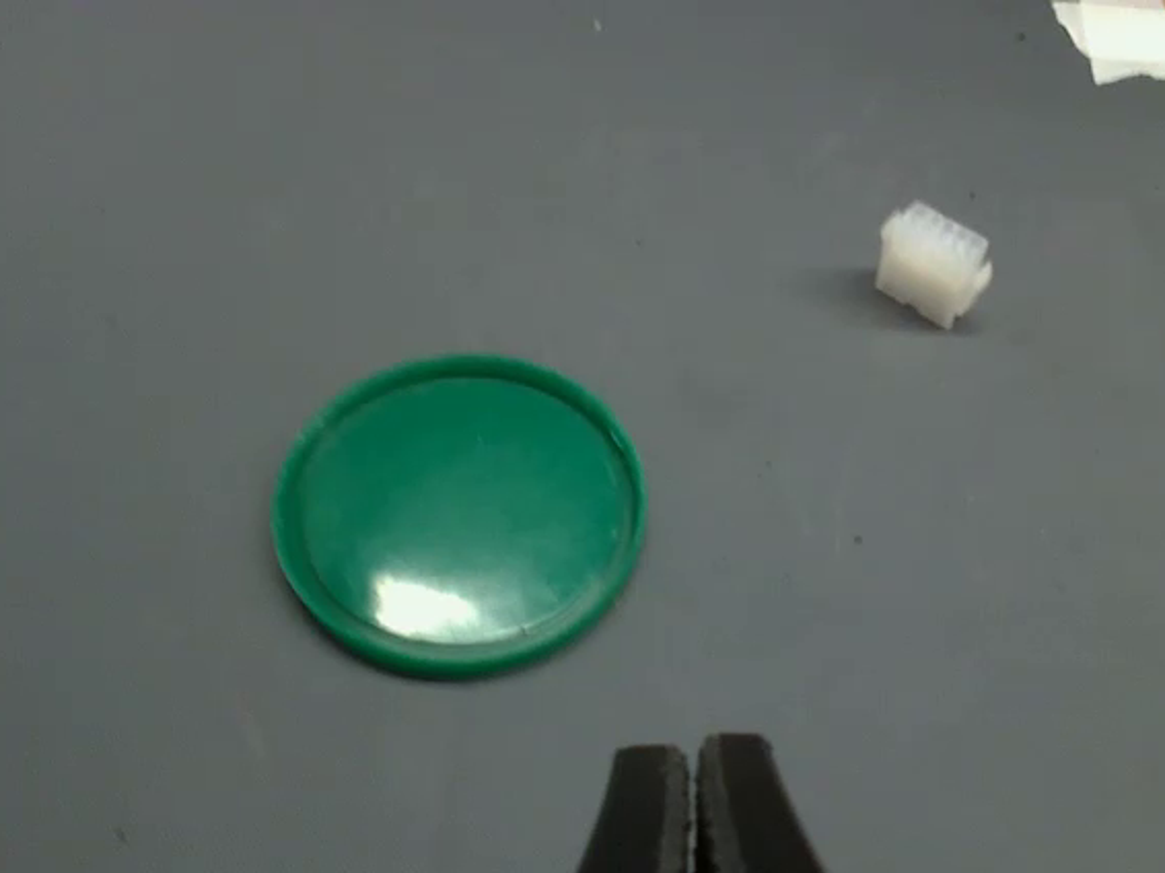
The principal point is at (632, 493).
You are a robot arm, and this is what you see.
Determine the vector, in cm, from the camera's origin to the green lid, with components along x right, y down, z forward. (-4.1, 0.5, 29.8)
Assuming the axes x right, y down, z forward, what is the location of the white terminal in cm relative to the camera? (8.0, -5.8, 33.1)
